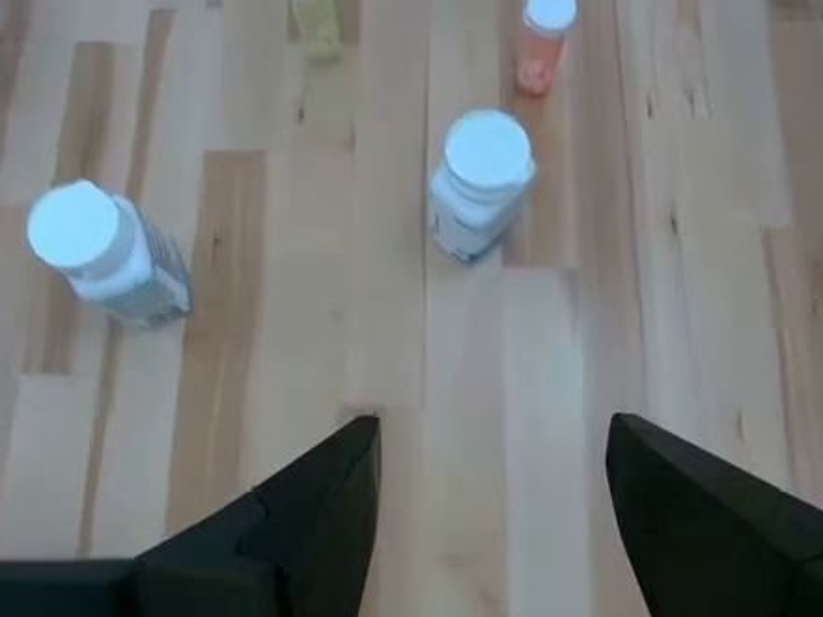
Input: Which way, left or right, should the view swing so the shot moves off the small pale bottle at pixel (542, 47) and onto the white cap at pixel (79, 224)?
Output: Left.
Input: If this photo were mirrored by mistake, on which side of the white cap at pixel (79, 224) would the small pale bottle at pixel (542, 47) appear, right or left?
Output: Left.
